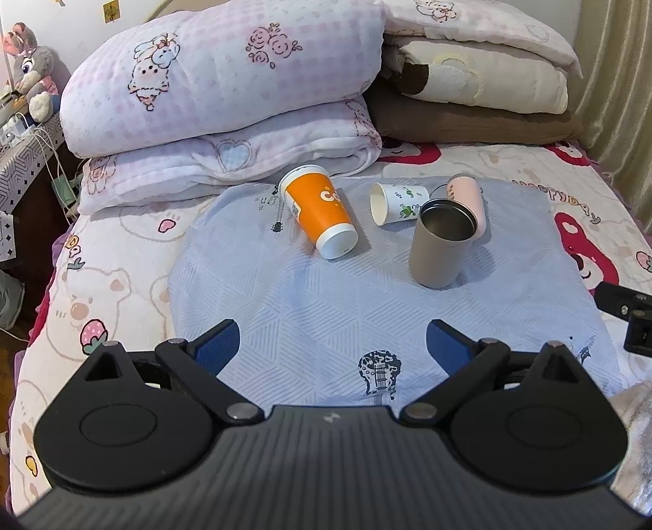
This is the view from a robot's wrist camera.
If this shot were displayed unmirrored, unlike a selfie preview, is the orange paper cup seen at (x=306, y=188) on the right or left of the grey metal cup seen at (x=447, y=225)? Left
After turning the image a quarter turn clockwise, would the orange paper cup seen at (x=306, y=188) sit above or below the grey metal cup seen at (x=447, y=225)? Above
